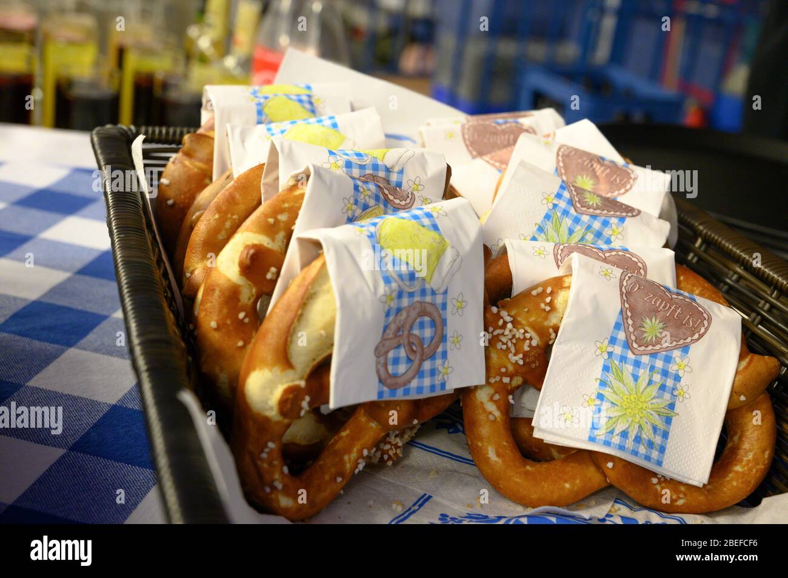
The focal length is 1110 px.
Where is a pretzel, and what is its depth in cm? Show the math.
Pixel: (585, 463)
Opposite edges: (467, 390), (772, 451)
Size in the image = √((772 − 467)² + (451 − 390)²) = 311 px
True size ≈ 15.0 cm
Distance from the camera = focal length × true size / size in the image = 1110 × 15.0 / 311 = 53.5 cm
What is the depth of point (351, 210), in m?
0.521
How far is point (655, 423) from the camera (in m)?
0.525
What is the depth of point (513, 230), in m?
0.602
